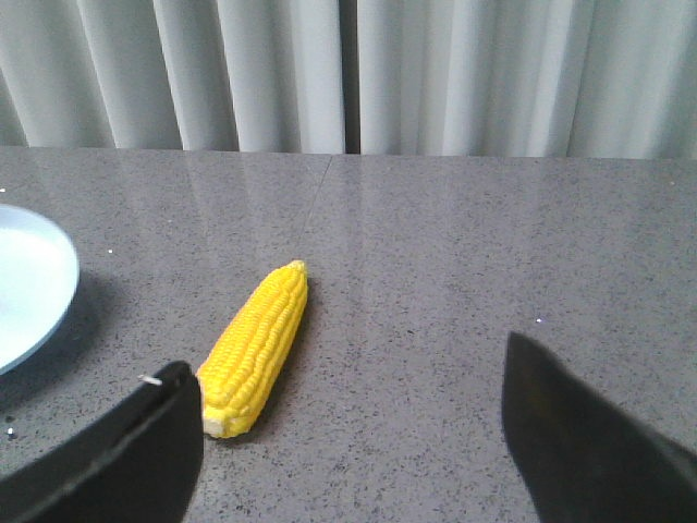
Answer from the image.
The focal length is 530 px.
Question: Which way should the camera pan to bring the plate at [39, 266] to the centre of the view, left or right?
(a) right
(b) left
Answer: (b) left

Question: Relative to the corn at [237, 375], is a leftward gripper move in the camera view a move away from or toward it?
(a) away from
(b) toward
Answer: (b) toward

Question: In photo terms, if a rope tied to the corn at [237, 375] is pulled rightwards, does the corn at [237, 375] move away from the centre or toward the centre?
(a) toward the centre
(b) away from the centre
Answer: (a) toward the centre

